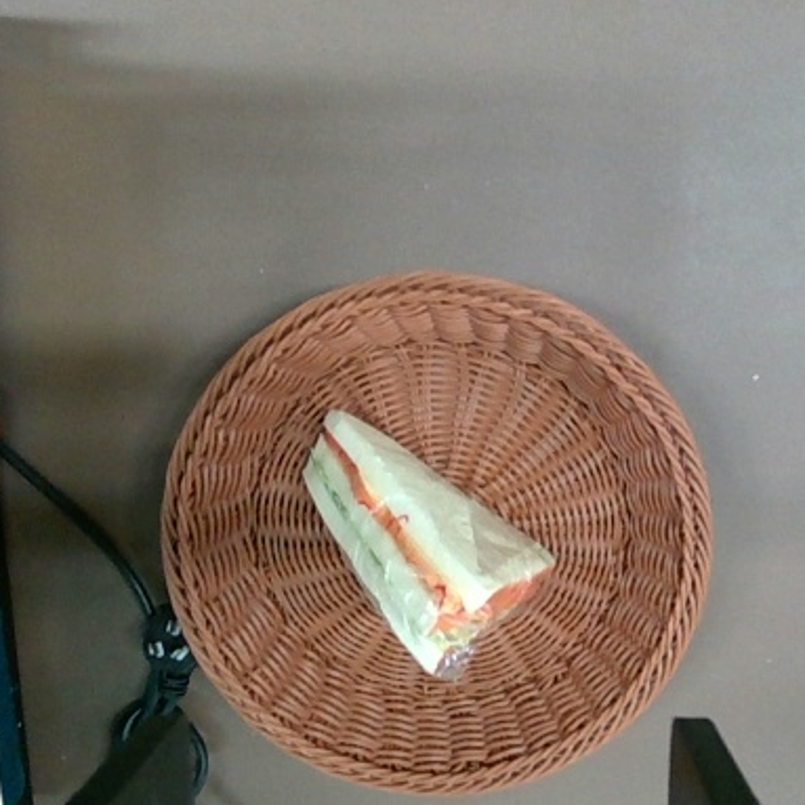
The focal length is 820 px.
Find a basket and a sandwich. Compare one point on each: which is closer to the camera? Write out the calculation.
Basket: at (618, 646), depth: about 47.5 cm
Sandwich: at (423, 541), depth: about 38.3 cm
Compare the depths: 38.3 < 47.5
Closer: sandwich
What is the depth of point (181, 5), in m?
0.417
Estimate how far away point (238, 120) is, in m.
0.431
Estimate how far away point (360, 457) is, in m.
0.419
